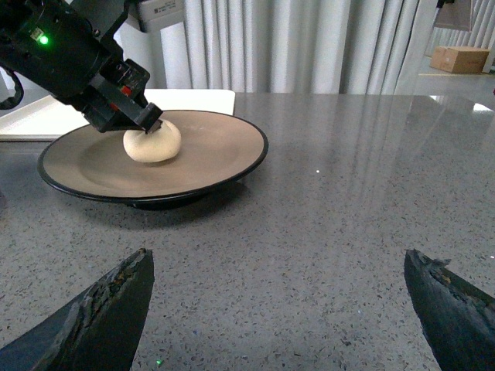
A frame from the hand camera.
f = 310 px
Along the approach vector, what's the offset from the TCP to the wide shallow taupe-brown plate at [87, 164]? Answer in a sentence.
The axial distance from the jaws to the wide shallow taupe-brown plate at [87, 164] is 21.3 centimetres.
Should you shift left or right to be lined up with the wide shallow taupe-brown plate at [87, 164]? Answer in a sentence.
Relative to my fingers, the wide shallow taupe-brown plate at [87, 164] is on my left.
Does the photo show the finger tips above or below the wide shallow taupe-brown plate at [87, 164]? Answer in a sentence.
In the photo, the finger tips are below the wide shallow taupe-brown plate at [87, 164].
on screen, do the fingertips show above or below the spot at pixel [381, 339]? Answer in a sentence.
The fingertips appear above the spot at pixel [381, 339] in the photo.
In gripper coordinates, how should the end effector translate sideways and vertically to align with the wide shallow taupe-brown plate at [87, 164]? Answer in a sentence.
To center the wide shallow taupe-brown plate at [87, 164] on the tool axis, the gripper moves 17.6 centimetres to the left and 6.7 centimetres down.
